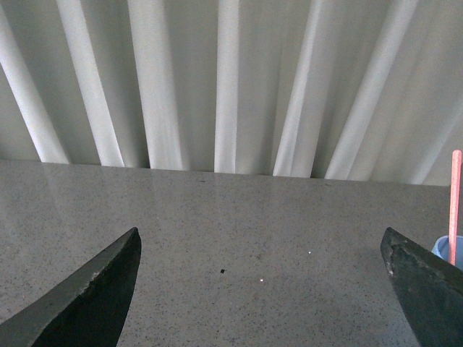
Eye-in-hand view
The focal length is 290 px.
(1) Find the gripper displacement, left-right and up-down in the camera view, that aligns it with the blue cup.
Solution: 25.5 cm to the right; 18.5 cm down
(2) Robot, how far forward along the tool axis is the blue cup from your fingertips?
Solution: Approx. 18.8 cm
